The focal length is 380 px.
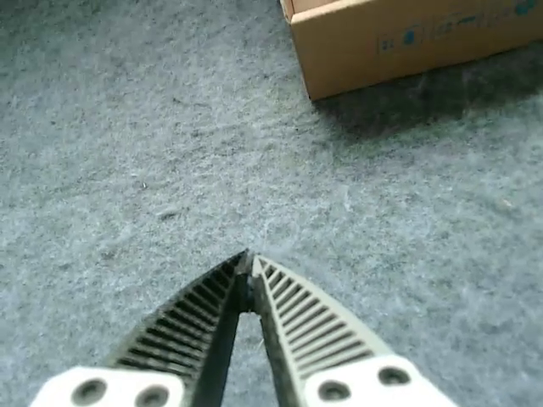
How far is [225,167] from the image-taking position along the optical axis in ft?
0.631

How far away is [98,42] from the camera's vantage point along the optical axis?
256 mm

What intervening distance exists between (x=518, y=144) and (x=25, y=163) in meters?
0.262

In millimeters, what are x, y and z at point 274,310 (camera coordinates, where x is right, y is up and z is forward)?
(1, -28, 100)

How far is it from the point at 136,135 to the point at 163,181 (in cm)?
3.8

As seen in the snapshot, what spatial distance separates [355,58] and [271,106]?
52 millimetres

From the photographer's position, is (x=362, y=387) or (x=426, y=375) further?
(x=426, y=375)

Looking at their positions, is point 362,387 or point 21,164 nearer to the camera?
point 362,387

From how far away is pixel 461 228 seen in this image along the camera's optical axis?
151 mm

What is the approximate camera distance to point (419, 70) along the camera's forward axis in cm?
17.5

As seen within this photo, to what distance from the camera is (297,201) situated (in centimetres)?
17.4

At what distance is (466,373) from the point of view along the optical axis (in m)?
0.134

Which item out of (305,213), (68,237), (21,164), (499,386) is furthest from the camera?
(21,164)

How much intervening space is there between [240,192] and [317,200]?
0.038m

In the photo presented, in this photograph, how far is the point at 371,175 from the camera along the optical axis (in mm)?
169

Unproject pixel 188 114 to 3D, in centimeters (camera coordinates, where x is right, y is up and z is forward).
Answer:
(-4.6, 4.9, 21.1)

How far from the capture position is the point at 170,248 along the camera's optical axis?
0.184 m

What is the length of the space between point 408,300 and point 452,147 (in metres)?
0.068

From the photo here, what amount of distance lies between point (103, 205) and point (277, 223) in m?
0.098

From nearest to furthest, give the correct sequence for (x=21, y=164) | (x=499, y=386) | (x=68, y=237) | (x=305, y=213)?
(x=499, y=386)
(x=305, y=213)
(x=68, y=237)
(x=21, y=164)

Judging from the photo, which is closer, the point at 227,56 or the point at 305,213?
the point at 305,213

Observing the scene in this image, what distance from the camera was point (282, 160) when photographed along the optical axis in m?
0.184

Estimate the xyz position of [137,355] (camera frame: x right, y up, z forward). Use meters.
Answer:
(-0.029, -0.033, 0.084)
